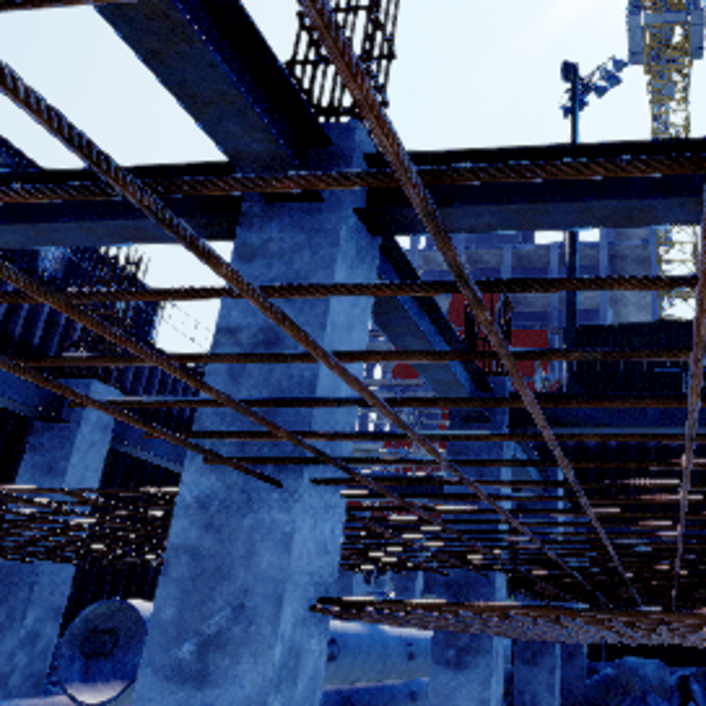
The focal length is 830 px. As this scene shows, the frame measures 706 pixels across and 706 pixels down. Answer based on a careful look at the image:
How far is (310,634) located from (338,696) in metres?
8.31

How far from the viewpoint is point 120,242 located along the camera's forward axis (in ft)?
18.0

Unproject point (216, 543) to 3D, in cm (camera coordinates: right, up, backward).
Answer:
(-57, -82, -417)

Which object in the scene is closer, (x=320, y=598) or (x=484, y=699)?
(x=320, y=598)

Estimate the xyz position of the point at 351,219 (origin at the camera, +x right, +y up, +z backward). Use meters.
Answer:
(0.01, 0.76, -4.64)

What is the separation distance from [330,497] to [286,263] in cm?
122

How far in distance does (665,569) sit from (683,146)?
4.39 m

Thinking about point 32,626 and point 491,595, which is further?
point 32,626

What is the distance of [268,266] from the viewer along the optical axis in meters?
4.58

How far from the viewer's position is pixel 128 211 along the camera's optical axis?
5.37 meters

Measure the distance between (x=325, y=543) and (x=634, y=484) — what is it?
5.17 feet

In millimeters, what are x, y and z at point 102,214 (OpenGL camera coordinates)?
(-1488, 893, -5431)

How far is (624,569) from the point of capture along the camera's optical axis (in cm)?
738

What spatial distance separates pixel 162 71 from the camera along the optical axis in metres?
3.64

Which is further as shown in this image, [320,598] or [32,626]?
[32,626]

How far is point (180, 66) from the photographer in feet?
11.7

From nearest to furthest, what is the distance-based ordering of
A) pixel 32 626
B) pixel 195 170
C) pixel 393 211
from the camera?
pixel 393 211 < pixel 195 170 < pixel 32 626

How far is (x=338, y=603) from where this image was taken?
4.28 meters

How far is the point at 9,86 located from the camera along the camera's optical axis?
1.14m

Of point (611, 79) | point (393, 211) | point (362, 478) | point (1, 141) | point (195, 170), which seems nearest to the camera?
point (362, 478)

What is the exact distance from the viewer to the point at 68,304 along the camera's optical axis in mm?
1991

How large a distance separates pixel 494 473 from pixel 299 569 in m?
5.05

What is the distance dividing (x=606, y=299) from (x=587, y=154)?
61245 millimetres
